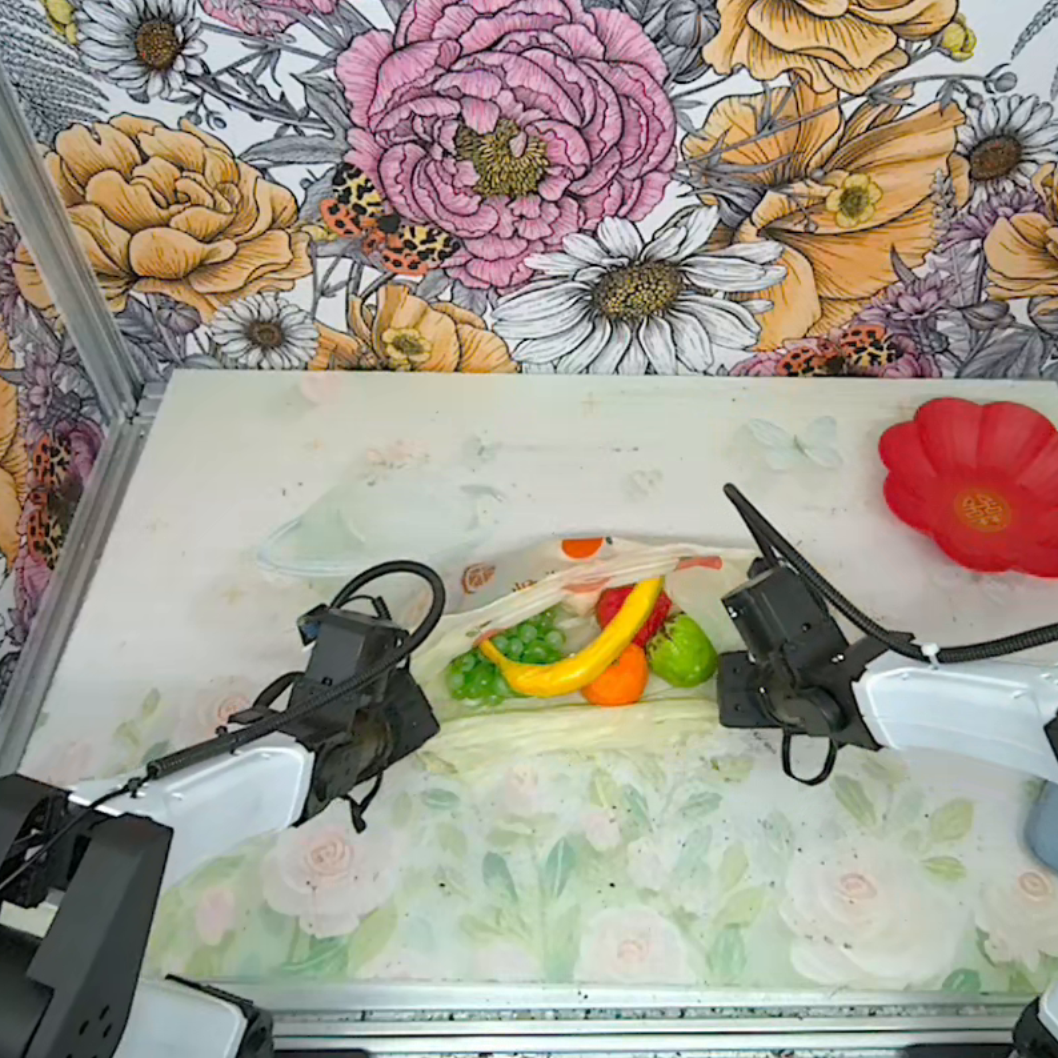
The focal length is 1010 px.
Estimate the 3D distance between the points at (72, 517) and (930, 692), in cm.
97.1
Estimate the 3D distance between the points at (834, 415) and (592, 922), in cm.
64.4
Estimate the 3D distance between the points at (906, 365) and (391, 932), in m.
0.890
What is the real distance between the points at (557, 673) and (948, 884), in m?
0.378
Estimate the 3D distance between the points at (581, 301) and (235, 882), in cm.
70.6
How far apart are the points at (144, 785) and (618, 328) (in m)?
0.818
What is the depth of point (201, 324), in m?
1.213
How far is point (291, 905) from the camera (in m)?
0.854
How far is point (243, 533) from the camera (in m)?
1.097
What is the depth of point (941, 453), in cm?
115.9
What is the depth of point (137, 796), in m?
0.508
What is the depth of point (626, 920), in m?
0.845
